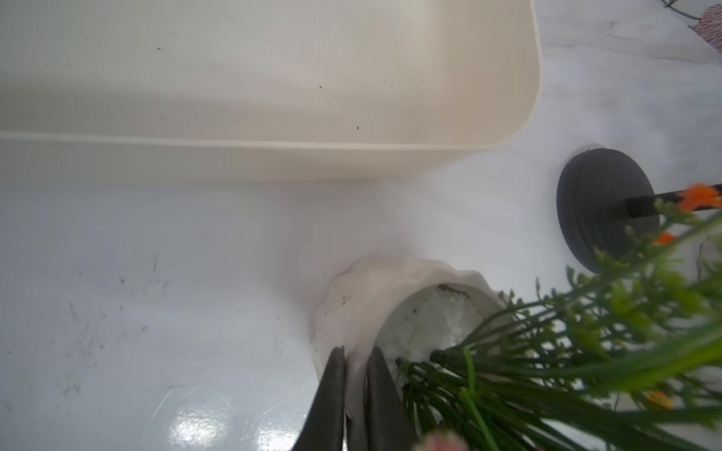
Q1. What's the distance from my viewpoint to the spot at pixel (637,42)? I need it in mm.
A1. 290 millimeters.

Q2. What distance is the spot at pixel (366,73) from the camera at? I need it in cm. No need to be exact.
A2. 18 centimeters.

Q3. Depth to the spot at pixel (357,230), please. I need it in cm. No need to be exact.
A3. 17 centimeters.

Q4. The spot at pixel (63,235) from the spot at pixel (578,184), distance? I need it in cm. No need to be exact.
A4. 36 centimeters.

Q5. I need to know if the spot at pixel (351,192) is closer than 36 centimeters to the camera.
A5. Yes.

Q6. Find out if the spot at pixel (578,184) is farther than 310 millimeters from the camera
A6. No.

